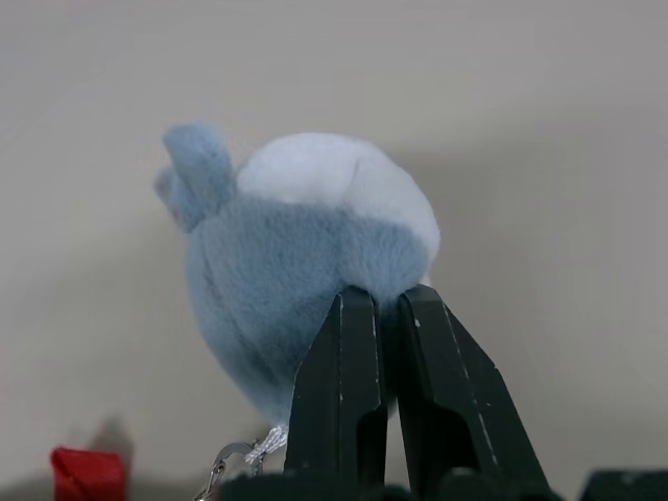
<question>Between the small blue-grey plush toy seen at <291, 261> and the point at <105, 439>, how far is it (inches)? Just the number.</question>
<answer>4.9</answer>
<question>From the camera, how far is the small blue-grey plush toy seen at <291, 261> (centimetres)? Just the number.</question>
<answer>9.3</answer>
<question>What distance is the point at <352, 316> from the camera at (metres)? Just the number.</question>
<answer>0.076</answer>
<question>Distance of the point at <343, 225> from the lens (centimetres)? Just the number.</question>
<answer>9.0</answer>
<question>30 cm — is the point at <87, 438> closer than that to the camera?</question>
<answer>Yes</answer>
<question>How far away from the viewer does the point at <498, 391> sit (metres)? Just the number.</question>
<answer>0.064</answer>
